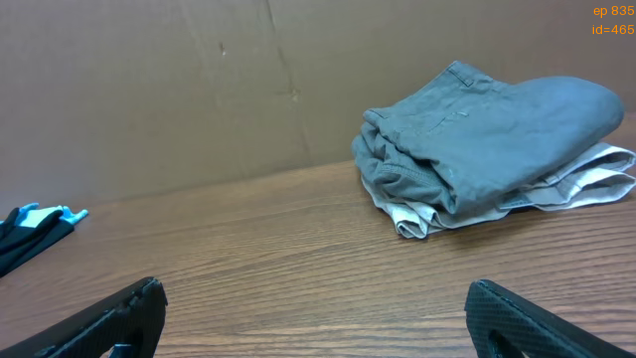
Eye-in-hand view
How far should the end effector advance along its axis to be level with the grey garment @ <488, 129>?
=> About 31.5 centimeters.
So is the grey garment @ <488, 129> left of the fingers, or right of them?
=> Right.
